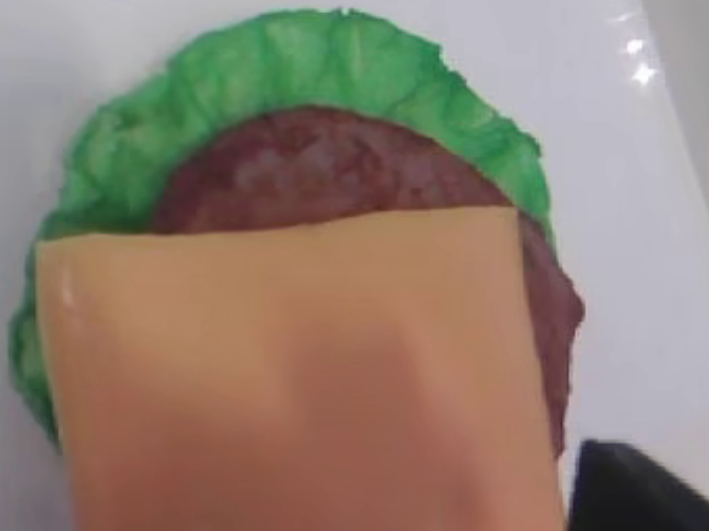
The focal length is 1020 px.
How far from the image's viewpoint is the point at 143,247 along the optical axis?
0.436 ft

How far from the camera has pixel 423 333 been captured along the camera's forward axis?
0.15 m

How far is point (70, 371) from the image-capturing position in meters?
0.13

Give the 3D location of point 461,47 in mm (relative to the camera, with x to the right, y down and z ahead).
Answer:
(25, -52, 244)

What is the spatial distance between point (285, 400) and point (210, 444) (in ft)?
0.04

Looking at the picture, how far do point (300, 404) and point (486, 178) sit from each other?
0.237ft

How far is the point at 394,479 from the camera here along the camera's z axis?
15.0cm

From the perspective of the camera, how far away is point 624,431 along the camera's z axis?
27.1cm

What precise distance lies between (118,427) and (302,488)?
0.092 ft

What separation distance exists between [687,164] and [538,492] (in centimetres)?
14.4

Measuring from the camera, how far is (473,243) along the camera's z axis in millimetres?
160

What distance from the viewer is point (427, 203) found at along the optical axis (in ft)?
0.61

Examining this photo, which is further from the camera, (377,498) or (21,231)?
(21,231)

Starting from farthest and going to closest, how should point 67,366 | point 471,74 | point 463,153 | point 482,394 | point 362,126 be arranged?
point 471,74 → point 463,153 → point 362,126 → point 482,394 → point 67,366

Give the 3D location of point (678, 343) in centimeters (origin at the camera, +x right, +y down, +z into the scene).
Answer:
(8.5, 2.0, 27.9)

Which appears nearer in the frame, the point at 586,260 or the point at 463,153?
the point at 463,153

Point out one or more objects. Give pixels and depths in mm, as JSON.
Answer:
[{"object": "thin pale yellow-orange square slice", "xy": [306, 479], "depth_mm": 143}]

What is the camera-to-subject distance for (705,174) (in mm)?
279
